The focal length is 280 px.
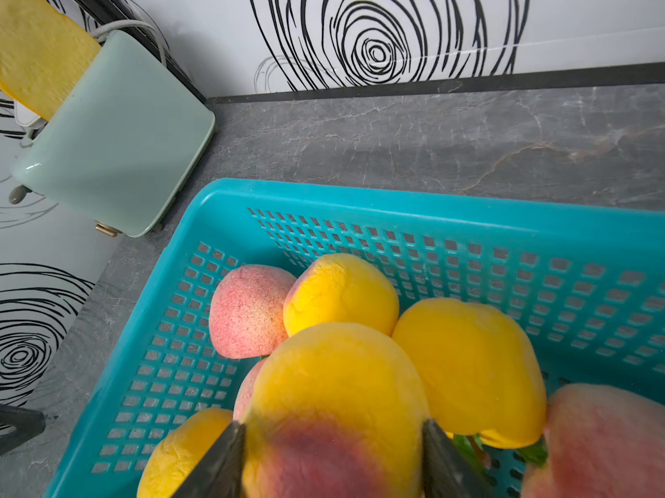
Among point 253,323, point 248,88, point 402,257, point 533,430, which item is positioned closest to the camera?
point 533,430

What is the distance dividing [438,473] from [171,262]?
0.709 ft

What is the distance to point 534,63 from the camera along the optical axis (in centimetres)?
26.7

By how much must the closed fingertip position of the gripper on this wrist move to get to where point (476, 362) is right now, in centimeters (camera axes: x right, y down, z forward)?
(6.4, -0.3, 3.0)

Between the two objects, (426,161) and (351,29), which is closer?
(426,161)

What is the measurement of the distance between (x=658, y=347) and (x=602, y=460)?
60mm

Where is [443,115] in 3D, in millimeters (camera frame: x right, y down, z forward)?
(111, -124, 277)

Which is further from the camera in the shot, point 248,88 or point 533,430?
point 248,88

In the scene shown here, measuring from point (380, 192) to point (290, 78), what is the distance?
0.374 m

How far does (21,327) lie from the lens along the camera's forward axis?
483mm

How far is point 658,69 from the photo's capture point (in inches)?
8.48

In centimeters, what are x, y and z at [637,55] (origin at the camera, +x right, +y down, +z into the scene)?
(25.0, -14.8, 22.8)

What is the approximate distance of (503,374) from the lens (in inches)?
4.84

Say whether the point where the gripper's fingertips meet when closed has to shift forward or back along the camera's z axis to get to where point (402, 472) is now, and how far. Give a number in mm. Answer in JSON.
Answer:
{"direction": "back", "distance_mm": 17}

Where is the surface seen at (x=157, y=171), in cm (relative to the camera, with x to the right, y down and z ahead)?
(-25.8, -10.7, 41.1)

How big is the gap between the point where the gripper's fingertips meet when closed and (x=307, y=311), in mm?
73

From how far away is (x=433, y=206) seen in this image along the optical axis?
132mm

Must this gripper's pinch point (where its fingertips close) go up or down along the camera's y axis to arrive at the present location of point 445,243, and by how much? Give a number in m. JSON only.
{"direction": "up", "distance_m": 0.053}

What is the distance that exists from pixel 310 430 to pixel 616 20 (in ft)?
1.139

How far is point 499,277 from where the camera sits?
0.461 ft

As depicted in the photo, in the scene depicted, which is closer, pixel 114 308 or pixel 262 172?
pixel 262 172

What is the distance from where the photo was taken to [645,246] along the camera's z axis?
0.094m

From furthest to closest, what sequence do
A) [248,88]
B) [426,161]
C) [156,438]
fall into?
[248,88] → [426,161] → [156,438]

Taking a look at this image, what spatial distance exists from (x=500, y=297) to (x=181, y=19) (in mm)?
566

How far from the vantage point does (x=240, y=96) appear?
1.716ft

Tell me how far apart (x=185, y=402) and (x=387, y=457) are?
8.70 inches

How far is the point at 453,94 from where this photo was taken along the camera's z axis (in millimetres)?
281
